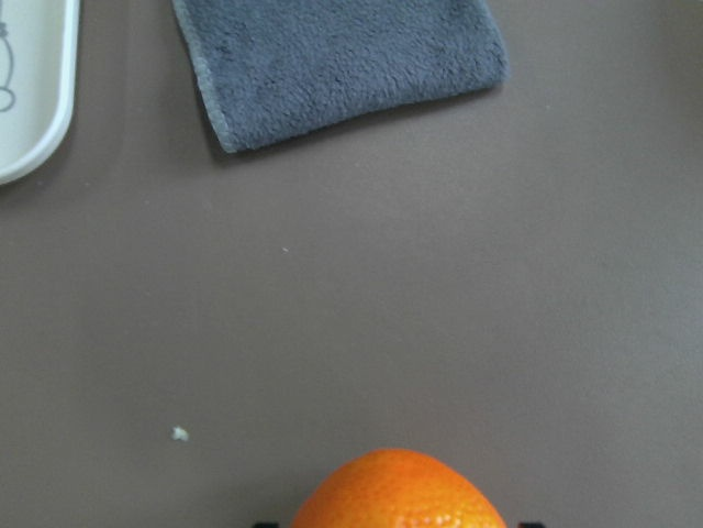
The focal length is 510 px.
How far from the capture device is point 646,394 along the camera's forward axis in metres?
0.19

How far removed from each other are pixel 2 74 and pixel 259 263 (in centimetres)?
14.2

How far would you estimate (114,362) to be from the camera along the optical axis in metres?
0.20

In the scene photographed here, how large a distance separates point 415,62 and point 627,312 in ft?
0.43

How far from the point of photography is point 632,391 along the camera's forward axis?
0.629ft

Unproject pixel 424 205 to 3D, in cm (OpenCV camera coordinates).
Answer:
(2.9, -2.3, 20.7)

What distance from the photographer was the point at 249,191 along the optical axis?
0.21 metres

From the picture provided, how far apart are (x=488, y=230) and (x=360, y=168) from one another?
58 millimetres

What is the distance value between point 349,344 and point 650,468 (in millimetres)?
120

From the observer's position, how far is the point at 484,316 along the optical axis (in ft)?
0.65

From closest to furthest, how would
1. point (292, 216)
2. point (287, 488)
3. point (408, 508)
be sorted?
point (408, 508) → point (287, 488) → point (292, 216)

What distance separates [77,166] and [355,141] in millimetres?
117

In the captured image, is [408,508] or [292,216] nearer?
[408,508]

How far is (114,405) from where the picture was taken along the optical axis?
19.3 cm

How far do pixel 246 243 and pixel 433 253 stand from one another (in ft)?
0.25

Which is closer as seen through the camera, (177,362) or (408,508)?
(408,508)

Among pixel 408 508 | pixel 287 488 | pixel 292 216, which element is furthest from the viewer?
pixel 292 216

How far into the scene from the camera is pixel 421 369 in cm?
19.4

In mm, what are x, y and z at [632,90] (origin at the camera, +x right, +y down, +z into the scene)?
(119, -73, 216)

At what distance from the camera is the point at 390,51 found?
207 millimetres

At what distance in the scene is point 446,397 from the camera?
0.630ft

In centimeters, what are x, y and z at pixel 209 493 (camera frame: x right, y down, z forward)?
(-5.3, 8.5, 18.6)

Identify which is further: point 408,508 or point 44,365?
point 44,365
